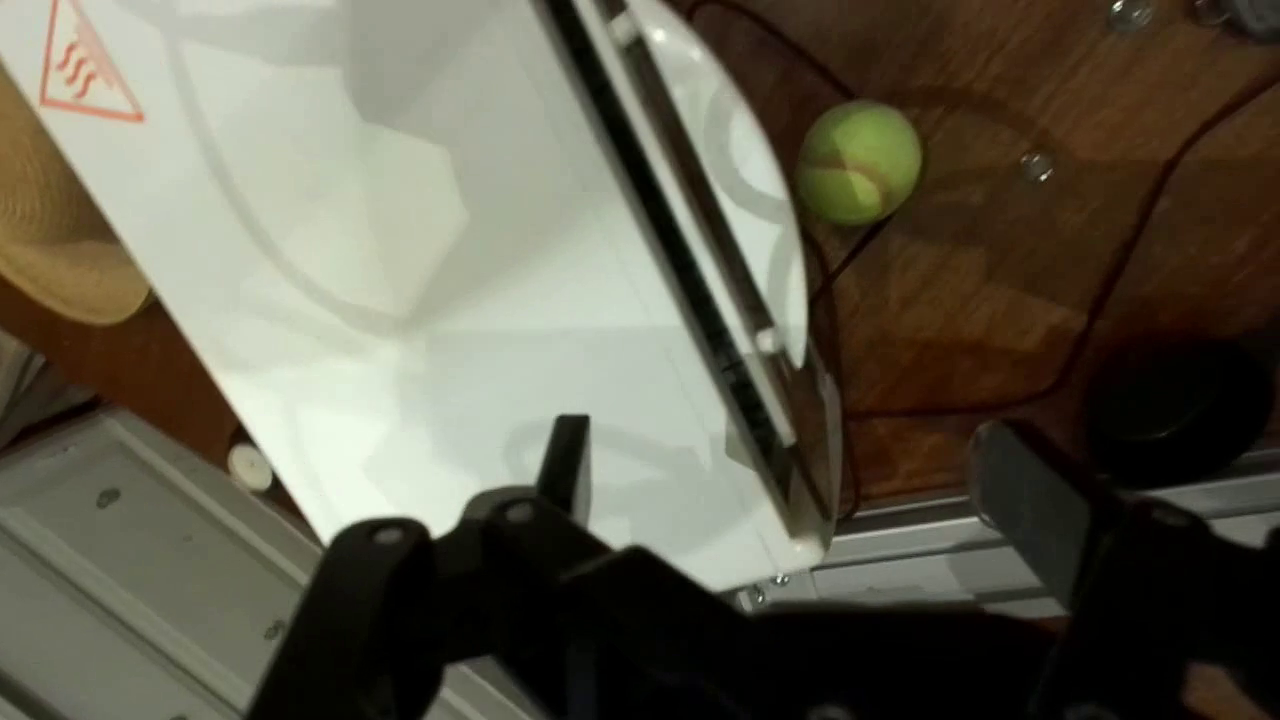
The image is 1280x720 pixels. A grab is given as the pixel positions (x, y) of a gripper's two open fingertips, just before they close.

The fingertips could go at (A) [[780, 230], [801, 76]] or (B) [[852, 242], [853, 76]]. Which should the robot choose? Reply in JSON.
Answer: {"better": "B", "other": "slips"}

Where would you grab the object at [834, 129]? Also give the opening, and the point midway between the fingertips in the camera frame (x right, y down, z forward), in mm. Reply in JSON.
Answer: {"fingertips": [[777, 175], [939, 149]], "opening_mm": 83, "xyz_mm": [112, -106, 389]}

